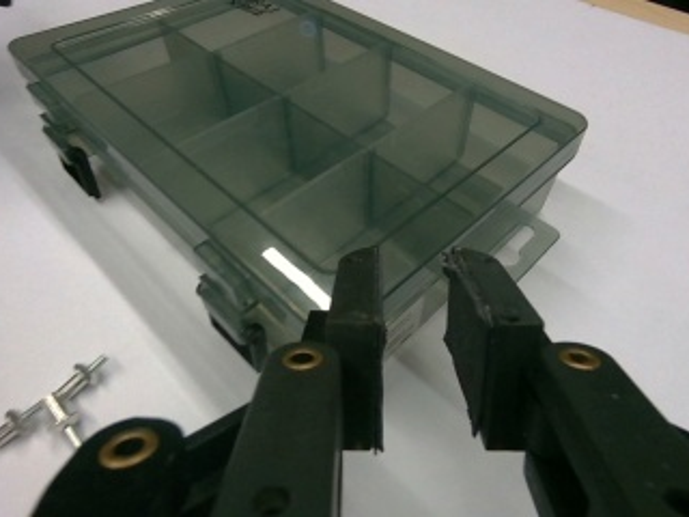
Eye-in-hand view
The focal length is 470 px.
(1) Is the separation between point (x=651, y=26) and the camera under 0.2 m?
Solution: No.
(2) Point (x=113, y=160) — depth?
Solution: 0.173 m.
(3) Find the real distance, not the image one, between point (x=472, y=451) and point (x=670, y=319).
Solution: 0.093 m.
